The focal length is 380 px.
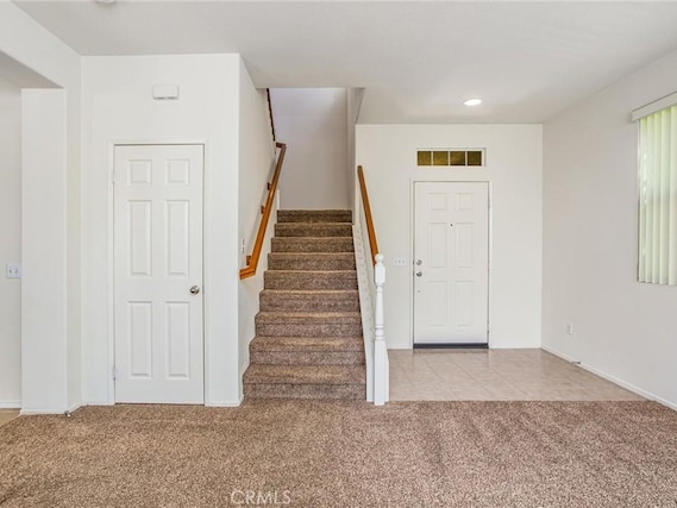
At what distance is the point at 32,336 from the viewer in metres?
2.89

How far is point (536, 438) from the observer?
2.45 metres

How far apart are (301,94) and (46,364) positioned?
5.00 meters

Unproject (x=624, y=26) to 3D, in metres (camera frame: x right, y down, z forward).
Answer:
(1.90, -1.51, 2.49)

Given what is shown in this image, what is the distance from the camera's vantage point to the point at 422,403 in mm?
3012

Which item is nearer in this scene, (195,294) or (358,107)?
(195,294)

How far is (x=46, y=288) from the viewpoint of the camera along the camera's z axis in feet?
9.48

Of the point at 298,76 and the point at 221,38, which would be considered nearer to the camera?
the point at 221,38

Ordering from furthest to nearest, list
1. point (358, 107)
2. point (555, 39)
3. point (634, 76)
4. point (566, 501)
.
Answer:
point (358, 107)
point (634, 76)
point (555, 39)
point (566, 501)

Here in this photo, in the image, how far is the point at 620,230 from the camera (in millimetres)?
3410

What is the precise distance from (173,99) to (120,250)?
1252 millimetres

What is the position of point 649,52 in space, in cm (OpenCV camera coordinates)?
(236, -153, 285)

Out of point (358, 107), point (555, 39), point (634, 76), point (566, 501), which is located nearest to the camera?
point (566, 501)

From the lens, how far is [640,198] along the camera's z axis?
316 cm

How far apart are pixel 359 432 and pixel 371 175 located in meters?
3.09

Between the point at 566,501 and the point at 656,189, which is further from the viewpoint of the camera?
the point at 656,189

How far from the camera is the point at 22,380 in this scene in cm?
296

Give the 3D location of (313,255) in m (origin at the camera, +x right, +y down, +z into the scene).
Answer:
(-0.28, 0.01, 4.34)

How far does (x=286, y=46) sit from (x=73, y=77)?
1.63 m

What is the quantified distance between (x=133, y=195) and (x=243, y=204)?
83 cm

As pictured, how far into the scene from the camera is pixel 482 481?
6.64ft

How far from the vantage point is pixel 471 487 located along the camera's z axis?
6.50ft

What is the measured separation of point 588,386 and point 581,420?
0.85 m
